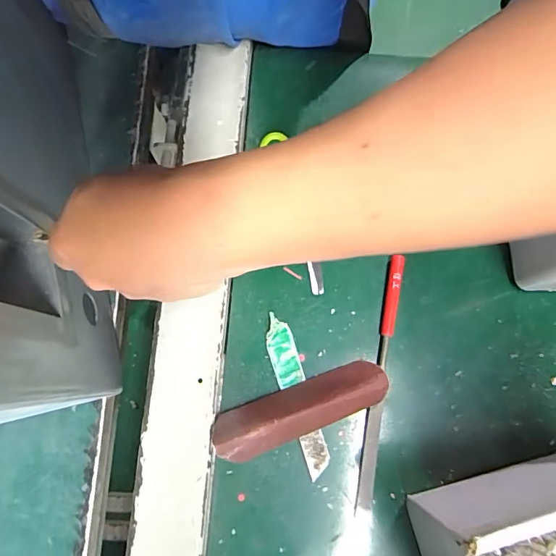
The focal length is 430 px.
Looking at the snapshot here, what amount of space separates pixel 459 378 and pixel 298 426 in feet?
0.407

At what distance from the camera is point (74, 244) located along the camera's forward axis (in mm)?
187

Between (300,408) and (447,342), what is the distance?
124mm

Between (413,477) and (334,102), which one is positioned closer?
(413,477)

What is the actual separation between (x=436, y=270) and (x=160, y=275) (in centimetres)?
22.0

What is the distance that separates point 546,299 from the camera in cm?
32.4

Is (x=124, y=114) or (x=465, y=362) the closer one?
(x=465, y=362)

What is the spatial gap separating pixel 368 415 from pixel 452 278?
12.0cm

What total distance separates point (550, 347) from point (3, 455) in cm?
40.0

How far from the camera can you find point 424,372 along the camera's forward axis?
31.5 cm

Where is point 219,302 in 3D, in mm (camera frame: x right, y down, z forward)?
(-42, 18, 313)

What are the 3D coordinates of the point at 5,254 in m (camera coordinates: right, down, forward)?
(-0.158, -0.014, 0.251)

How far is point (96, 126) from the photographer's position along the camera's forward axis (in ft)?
1.177

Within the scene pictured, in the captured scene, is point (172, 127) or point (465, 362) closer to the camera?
point (465, 362)

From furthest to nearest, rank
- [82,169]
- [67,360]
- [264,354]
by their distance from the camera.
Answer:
1. [82,169]
2. [264,354]
3. [67,360]

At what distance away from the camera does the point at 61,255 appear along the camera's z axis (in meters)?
0.195

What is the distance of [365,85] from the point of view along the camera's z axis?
0.359 m

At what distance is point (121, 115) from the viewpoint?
1.181ft

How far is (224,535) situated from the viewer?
0.286 metres

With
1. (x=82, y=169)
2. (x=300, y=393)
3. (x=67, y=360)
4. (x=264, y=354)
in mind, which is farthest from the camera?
(x=82, y=169)

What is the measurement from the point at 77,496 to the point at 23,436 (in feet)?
0.190

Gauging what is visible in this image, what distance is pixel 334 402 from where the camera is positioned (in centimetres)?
27.9

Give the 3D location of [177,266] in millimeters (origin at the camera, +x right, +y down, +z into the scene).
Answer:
(-40, -4, 171)
